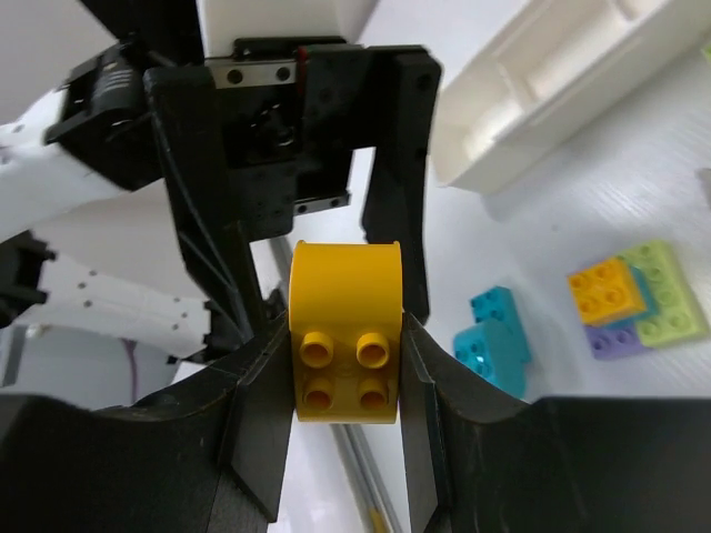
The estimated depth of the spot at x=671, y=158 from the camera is 0.295 m.
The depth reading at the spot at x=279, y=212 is 0.226 m.
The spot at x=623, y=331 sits 0.277 m from the camera.
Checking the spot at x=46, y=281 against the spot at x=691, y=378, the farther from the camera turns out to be the spot at x=46, y=281.
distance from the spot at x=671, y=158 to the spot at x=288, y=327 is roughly 0.301 m
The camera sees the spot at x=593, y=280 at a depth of 0.265 m.
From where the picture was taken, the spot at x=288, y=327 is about 0.124 m away.
